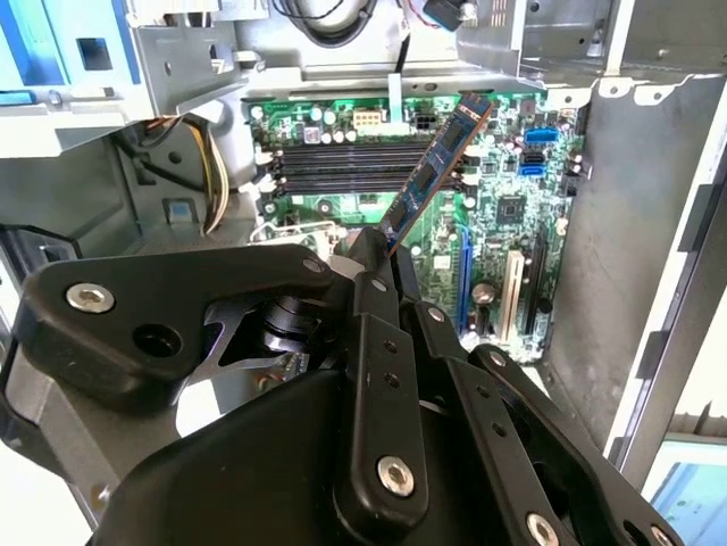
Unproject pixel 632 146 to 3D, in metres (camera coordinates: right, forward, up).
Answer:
(0.168, 0.277, 0.078)

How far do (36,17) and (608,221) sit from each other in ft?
1.08

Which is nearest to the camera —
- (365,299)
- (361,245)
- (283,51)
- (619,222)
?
(365,299)

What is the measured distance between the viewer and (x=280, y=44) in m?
0.31

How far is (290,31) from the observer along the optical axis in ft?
1.01

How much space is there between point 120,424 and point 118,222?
317 millimetres

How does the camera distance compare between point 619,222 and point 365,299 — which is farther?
point 619,222

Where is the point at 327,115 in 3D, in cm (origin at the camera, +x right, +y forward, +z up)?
(-2.4, 31.5, 11.0)

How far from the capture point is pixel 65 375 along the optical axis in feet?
0.22

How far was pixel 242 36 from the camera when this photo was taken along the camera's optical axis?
0.31m

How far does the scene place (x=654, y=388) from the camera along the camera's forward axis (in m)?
0.24

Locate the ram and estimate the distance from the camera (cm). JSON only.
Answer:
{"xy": [437, 165], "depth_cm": 13.8}

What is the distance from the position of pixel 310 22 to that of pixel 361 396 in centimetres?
30.0

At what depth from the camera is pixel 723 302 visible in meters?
0.21

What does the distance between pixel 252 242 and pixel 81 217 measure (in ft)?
0.37

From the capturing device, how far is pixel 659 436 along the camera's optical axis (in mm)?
256

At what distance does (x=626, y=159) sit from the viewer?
28.3 cm

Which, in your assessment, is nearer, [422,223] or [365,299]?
[365,299]
